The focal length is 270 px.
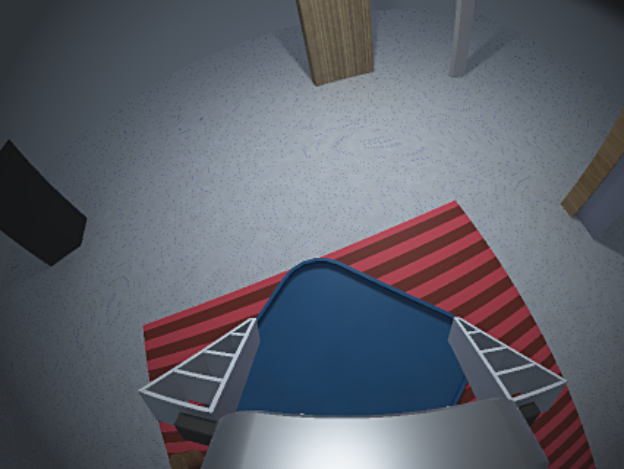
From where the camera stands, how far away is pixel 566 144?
1.247 m

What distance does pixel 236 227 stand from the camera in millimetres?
1399

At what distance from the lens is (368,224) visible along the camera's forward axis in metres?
1.248

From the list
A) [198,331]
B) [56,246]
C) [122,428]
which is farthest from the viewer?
[56,246]

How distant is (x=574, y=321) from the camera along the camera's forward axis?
751 mm

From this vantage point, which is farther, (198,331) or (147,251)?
(147,251)

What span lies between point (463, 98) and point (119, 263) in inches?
109.50

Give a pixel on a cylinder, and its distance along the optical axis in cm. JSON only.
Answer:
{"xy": [186, 462], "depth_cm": 21.5}

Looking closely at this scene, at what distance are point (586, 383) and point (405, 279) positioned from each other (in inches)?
51.01

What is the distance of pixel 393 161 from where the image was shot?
1.423 m

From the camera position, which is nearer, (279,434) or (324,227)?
(279,434)

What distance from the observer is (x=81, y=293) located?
4.659ft

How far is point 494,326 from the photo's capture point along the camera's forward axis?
266 millimetres

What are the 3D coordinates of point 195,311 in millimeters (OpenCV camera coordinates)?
(-175, 114, 361)

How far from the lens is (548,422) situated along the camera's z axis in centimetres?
17.6

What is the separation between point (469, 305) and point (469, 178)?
49.40 inches

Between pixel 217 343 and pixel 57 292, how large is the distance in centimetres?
259.2

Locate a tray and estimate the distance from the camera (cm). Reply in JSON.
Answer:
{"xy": [349, 348], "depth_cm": 29.5}

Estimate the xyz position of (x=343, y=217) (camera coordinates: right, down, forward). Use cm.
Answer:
(15.5, -8.3, 129.7)
